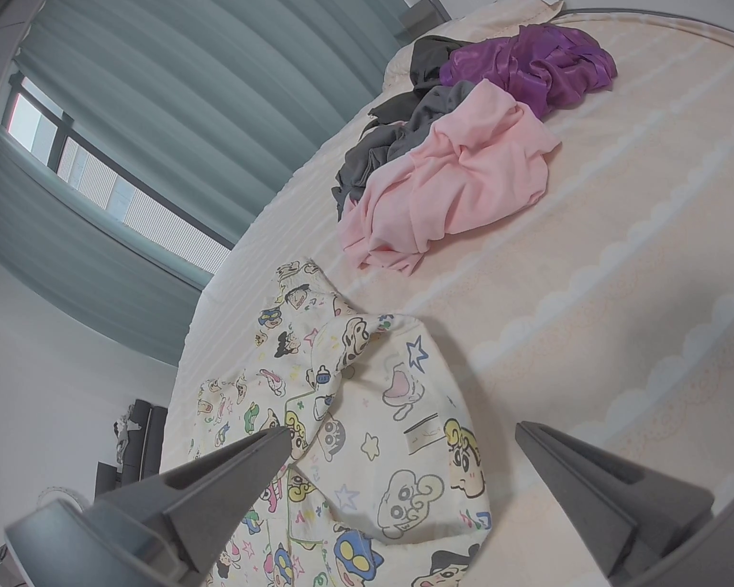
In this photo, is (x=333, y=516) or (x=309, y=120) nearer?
(x=333, y=516)

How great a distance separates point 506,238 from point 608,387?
0.135 metres

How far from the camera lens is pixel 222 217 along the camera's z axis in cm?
146.5

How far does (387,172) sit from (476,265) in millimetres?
119

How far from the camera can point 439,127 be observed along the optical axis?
193 mm

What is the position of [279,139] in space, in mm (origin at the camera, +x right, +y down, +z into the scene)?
(-503, -850, 1236)

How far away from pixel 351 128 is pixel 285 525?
1041mm

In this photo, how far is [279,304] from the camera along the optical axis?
403 mm

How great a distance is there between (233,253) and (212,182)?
52.7 centimetres

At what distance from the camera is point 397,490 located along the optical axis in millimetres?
140

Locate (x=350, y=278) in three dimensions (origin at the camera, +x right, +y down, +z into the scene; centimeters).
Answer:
(-2.0, -1.9, 30.7)

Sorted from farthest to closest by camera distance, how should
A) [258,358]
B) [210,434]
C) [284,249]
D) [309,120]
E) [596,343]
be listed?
1. [309,120]
2. [284,249]
3. [210,434]
4. [258,358]
5. [596,343]

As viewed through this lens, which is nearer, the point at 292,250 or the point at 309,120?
the point at 292,250

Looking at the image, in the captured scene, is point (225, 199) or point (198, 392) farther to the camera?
point (225, 199)

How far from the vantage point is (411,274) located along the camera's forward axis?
0.239 meters

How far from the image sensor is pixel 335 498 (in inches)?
6.70

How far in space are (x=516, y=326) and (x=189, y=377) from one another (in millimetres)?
950

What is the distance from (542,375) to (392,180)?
0.195 meters

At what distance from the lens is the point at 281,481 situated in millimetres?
216

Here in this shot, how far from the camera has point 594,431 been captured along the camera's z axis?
8.5 cm

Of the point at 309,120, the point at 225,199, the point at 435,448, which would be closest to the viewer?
the point at 435,448

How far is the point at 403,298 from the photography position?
230mm

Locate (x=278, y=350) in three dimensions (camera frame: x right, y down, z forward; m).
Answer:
(-0.120, 0.076, 0.322)
